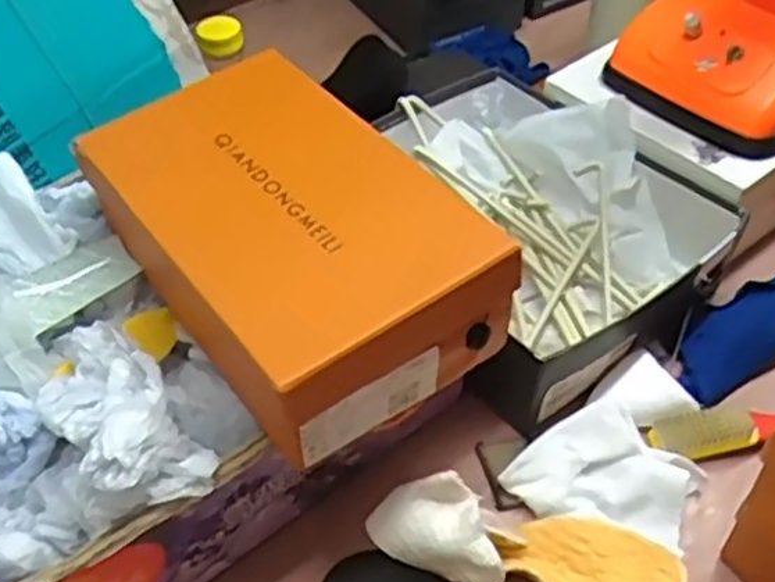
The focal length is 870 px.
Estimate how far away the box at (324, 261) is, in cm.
59.2
